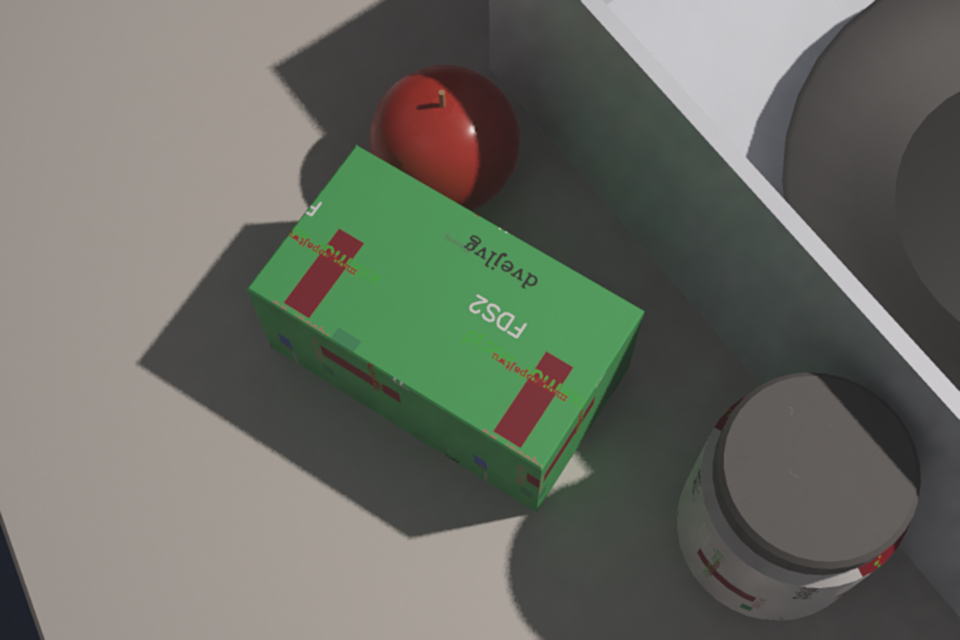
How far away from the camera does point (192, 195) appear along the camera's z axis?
61.3 cm

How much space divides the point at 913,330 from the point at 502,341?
180mm

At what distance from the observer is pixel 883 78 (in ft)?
2.016

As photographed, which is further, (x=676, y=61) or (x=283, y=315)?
(x=676, y=61)

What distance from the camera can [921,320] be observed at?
0.576 meters

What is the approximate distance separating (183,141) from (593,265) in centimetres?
19.4

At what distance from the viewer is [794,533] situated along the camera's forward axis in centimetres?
45.9

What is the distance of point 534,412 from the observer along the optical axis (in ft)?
1.660

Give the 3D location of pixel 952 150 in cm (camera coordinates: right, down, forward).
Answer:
(20.9, -7.5, 61.0)

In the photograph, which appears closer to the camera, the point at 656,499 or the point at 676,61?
the point at 656,499

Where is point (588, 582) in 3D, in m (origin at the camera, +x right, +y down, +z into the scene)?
(0.043, 0.104, 0.548)

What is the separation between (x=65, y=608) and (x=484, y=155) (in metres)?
0.247

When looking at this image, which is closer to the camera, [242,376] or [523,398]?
[523,398]

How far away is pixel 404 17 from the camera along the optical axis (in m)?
0.646

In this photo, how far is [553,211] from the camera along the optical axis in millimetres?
609

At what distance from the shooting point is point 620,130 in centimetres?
54.7

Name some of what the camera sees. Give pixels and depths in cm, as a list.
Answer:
- box (446,325): 51.9 cm

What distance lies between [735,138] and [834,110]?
0.145ft
